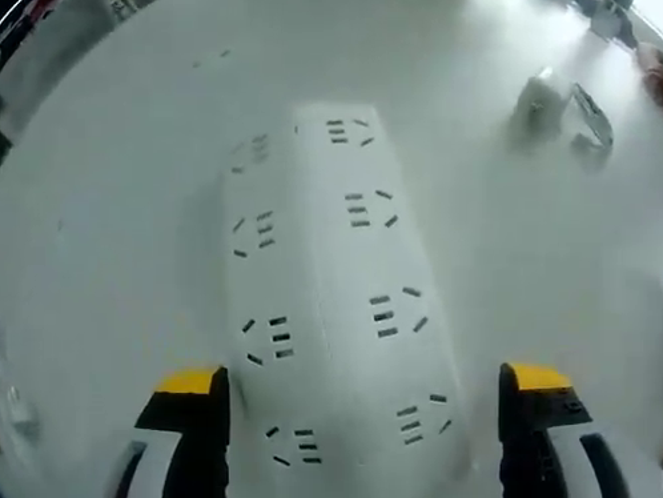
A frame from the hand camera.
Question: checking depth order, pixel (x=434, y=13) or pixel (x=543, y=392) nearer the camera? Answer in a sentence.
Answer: The nearer one is pixel (x=543, y=392).

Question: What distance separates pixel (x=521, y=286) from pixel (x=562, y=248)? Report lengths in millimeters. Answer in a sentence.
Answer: The distance is about 52 mm.

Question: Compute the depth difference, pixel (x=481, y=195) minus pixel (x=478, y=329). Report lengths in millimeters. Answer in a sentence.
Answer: I'd say 24 mm.

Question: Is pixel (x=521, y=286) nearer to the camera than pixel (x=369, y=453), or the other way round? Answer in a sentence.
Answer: It looks like pixel (x=369, y=453) is nearer.

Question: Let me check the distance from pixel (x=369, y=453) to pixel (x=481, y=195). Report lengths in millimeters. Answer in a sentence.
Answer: That's roughly 168 mm.

